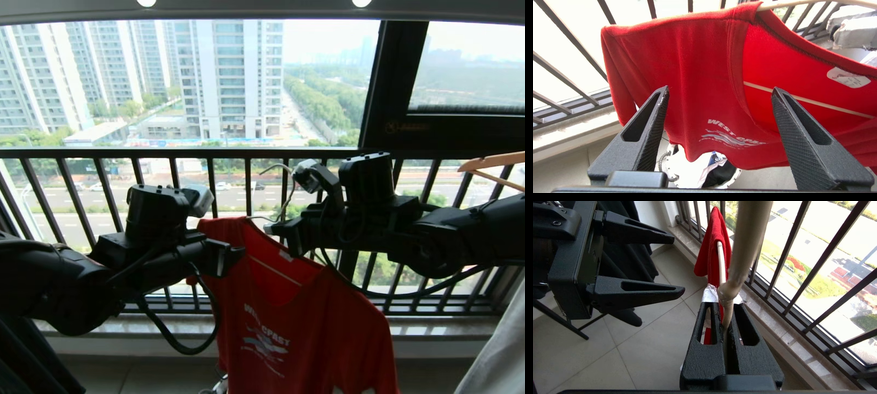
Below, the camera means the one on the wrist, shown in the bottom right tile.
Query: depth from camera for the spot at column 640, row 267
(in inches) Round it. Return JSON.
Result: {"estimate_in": 28}
